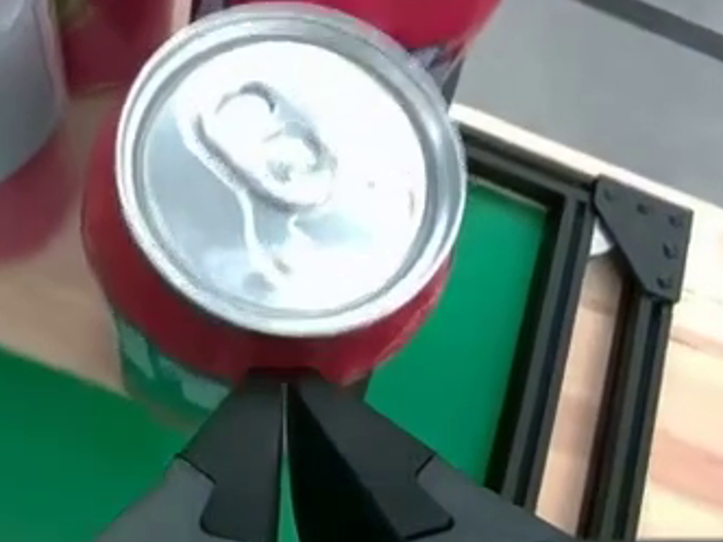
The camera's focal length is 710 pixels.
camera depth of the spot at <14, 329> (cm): 20
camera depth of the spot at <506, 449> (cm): 38
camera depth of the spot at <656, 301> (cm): 44
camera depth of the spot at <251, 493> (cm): 7
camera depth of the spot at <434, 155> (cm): 12
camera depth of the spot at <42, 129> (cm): 16
